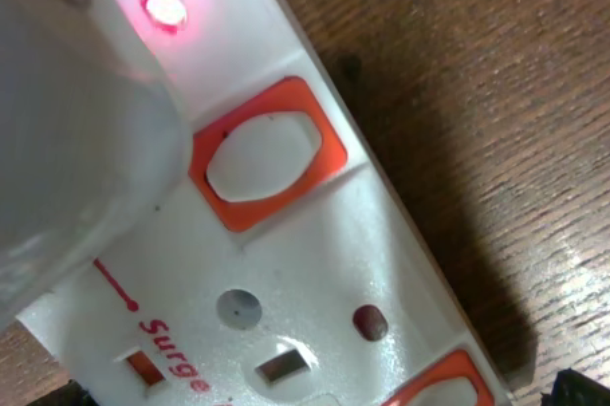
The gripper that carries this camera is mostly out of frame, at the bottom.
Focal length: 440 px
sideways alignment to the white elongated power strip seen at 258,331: Left: 1.4cm.
